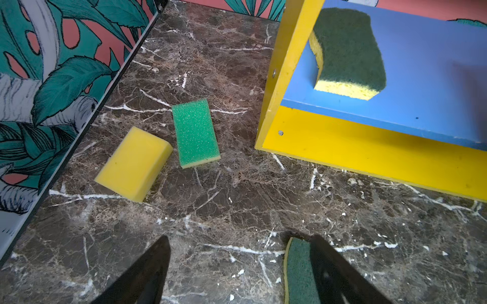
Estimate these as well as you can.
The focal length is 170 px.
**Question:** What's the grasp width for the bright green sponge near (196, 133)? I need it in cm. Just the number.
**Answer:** 6.6

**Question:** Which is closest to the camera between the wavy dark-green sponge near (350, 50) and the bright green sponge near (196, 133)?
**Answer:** wavy dark-green sponge

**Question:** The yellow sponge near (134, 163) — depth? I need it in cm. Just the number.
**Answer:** 27.1

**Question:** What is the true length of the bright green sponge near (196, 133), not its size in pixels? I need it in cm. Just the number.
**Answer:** 11.6

